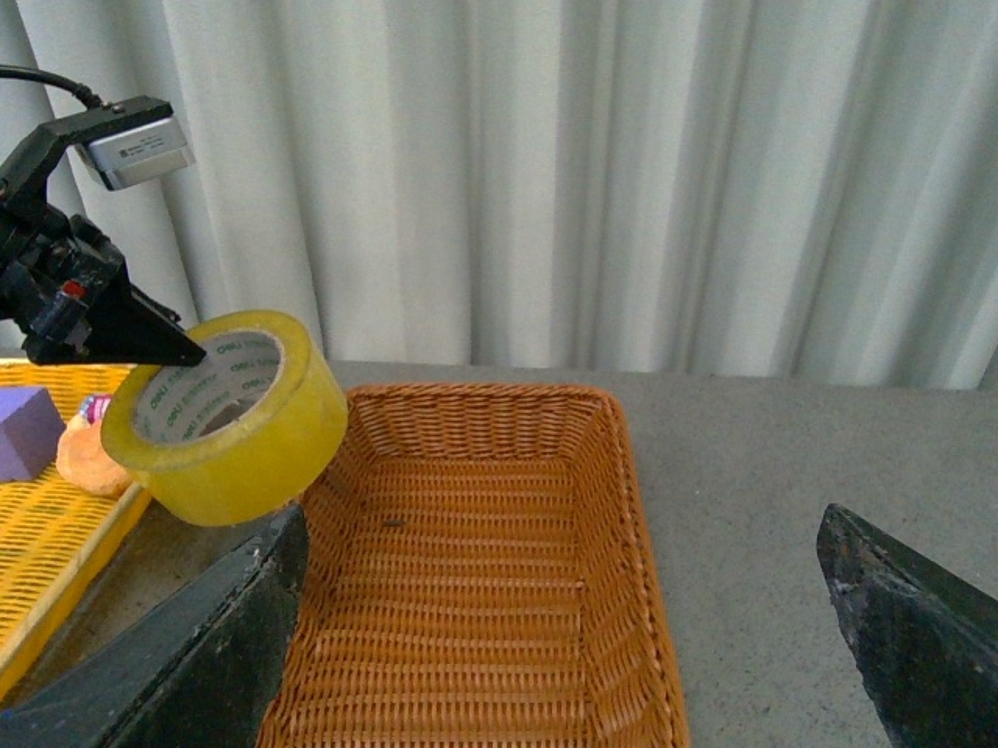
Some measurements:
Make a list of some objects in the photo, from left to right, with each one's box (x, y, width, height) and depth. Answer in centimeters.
1. purple block: [0, 386, 65, 96]; 53.0 cm
2. yellow plastic crate: [0, 360, 150, 338]; 47.6 cm
3. orange plush toy: [56, 396, 75, 101]; 48.9 cm
4. brown basket: [257, 385, 432, 363]; 43.7 cm

